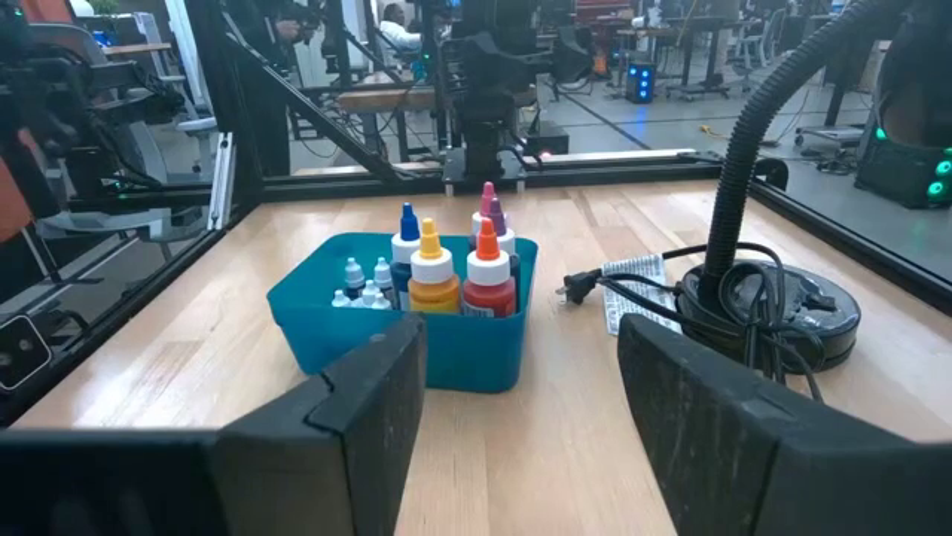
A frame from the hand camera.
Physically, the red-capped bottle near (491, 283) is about 60 millimeters in length.
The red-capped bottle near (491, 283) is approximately 25 millimeters in width.
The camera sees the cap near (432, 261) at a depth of 297 millimeters.
